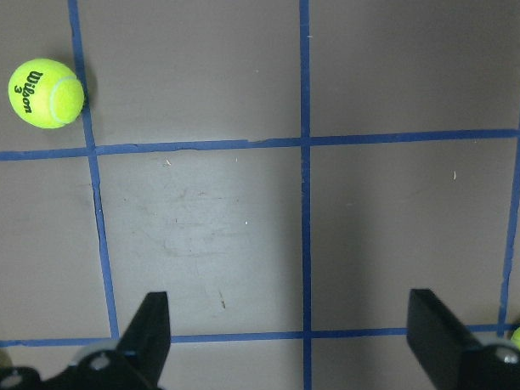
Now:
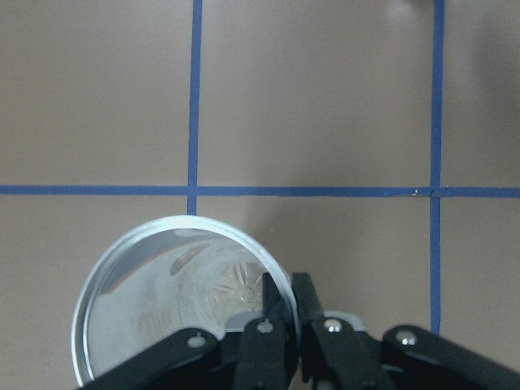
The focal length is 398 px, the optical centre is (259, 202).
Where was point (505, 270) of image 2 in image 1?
out of view
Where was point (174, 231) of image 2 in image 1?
out of view
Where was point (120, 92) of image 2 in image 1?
out of view
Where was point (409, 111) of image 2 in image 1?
out of view
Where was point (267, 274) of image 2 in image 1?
moved
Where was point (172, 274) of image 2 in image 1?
out of view
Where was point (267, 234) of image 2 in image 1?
out of view
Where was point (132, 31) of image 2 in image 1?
out of view
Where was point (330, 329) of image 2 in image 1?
on the gripper
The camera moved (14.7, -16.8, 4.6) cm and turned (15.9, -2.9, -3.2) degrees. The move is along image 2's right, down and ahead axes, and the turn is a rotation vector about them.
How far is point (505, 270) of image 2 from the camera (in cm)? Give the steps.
In image 1: out of view, so can't triangulate
Estimated depth: about 38.6 cm
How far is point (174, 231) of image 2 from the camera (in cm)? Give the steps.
In image 1: out of view, so can't triangulate
Estimated depth: about 20.5 cm
